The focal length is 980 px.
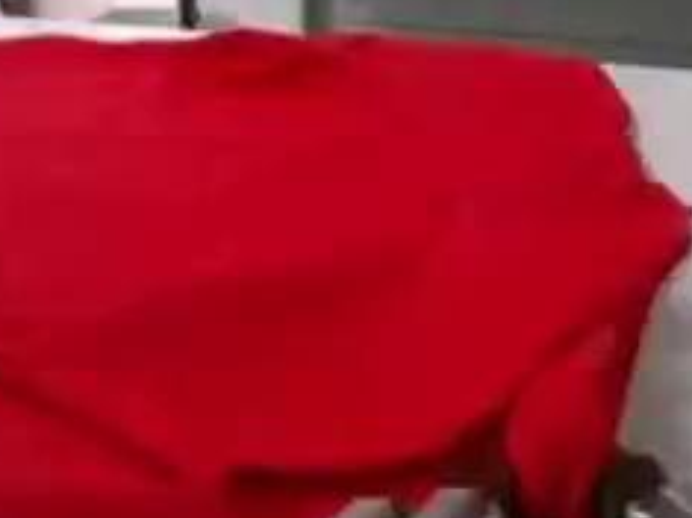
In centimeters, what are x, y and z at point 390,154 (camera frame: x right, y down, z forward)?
(1.9, -4.2, 40.2)

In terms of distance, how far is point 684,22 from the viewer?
1.45 m

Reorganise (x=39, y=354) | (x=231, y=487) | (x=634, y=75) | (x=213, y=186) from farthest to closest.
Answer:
(x=634, y=75), (x=213, y=186), (x=39, y=354), (x=231, y=487)

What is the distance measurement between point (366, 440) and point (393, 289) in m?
0.08

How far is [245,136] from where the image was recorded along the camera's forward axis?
0.42m

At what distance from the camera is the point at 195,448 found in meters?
0.24

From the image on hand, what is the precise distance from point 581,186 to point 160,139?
17.6 centimetres

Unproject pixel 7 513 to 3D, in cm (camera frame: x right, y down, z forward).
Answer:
(-7.3, 5.7, 23.3)

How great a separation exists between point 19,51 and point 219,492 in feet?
1.22

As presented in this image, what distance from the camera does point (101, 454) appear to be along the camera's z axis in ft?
0.80

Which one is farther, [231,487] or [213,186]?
[213,186]

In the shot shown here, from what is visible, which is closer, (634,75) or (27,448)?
(27,448)

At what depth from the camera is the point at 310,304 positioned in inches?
11.57

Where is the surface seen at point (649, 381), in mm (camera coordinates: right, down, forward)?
(86, 35, 266)

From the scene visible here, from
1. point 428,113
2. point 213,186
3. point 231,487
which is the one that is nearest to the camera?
point 231,487

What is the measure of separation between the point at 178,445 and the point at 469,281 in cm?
10.5

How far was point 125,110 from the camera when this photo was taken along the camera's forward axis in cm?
45.7

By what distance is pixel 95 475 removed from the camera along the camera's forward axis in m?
0.23

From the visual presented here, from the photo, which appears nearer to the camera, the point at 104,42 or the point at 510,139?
the point at 510,139

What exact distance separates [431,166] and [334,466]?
0.19 m

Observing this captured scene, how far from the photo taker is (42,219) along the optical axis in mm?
355

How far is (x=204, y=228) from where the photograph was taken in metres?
0.34

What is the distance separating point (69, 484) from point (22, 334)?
6.7cm
